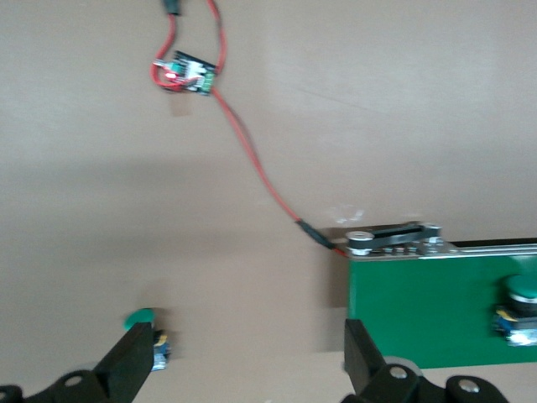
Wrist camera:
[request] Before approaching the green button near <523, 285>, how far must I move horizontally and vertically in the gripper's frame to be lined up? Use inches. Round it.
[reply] Right: 12in; down: 2in
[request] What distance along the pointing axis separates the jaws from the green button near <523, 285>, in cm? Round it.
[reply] 21cm
